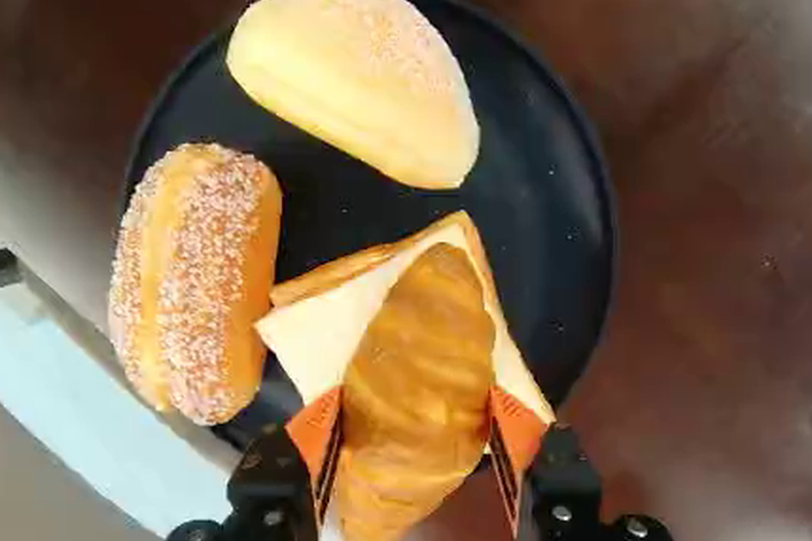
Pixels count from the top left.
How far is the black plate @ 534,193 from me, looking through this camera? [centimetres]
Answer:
21.9 cm
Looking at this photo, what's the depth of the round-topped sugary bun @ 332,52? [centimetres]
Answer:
16.9 cm
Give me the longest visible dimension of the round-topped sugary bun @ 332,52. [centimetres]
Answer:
10.0 cm
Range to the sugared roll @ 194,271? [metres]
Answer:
0.191 m
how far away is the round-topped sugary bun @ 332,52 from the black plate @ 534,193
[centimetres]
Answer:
10.9 cm
